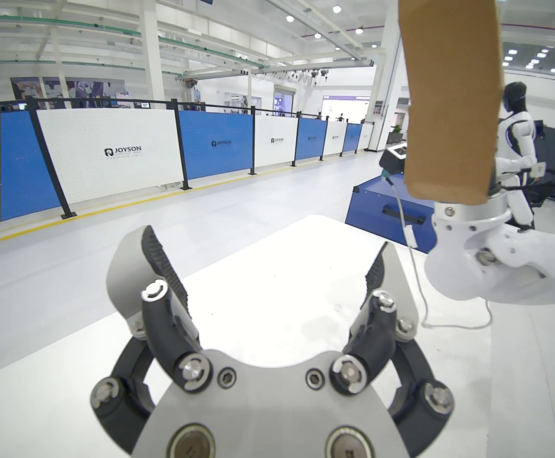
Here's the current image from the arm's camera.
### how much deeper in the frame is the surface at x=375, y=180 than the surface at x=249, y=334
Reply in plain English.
0.56 m farther.

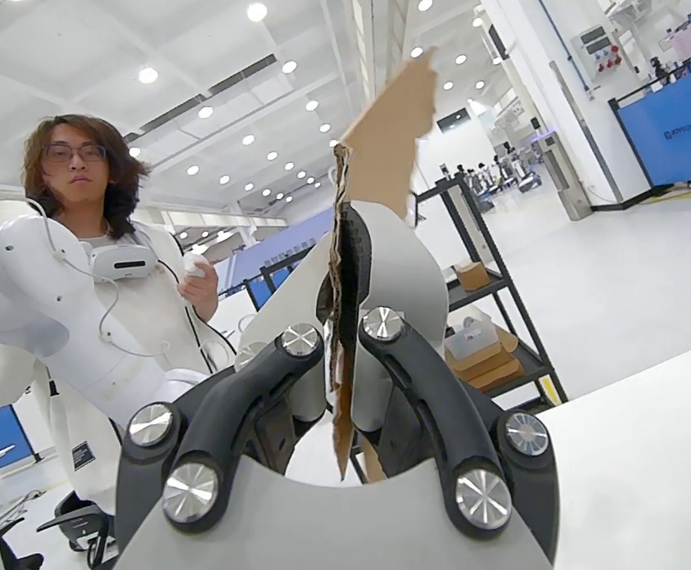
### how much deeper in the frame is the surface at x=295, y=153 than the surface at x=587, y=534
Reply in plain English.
4.97 m farther.

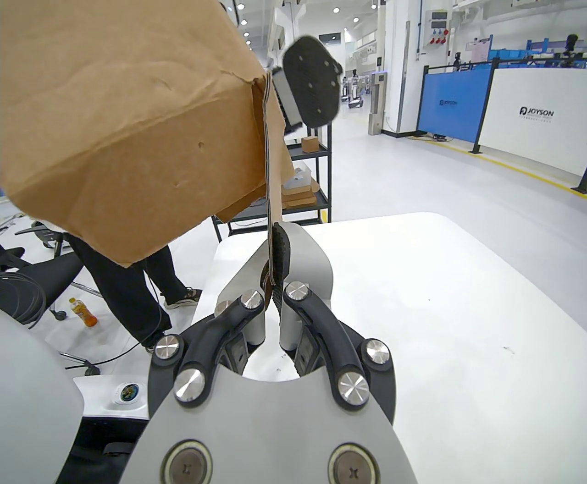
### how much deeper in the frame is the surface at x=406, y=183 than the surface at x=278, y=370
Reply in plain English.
1.99 m farther.

